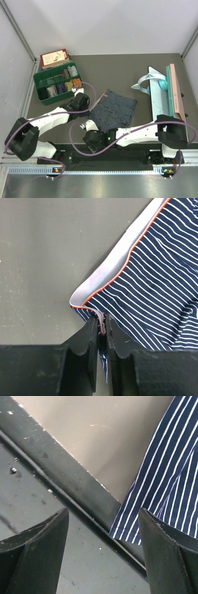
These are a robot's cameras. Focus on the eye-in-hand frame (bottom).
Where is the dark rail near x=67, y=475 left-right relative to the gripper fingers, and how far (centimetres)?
3.7cm to the left, more or less.

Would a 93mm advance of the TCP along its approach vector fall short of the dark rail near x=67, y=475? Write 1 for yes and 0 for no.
0

